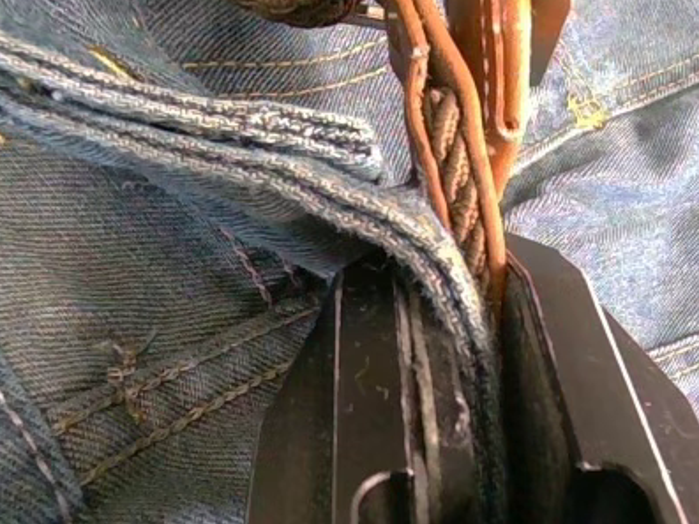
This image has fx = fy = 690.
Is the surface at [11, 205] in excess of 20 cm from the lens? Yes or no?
no
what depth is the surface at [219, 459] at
Maybe 10.0 cm.
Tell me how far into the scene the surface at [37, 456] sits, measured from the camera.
8.7 cm or so.
